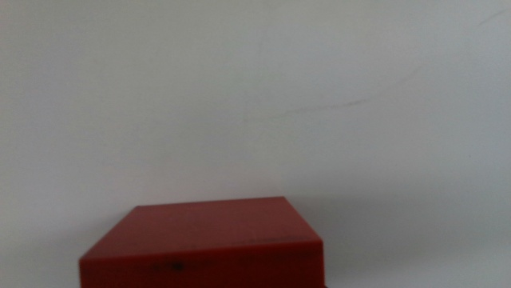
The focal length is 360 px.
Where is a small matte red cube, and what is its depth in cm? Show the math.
Pixel: (242, 243)
Opposite edges: (98, 242), (322, 242)
Apparent size = 322 - 98 = 224 px
Physical size ≈ 5.8 cm
Distance = focal length * physical size / apparent size = 360 * 5.8 / 224 = 9.3 cm
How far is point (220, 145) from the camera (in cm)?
12.5
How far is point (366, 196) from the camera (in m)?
0.128
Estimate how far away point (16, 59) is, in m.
0.124
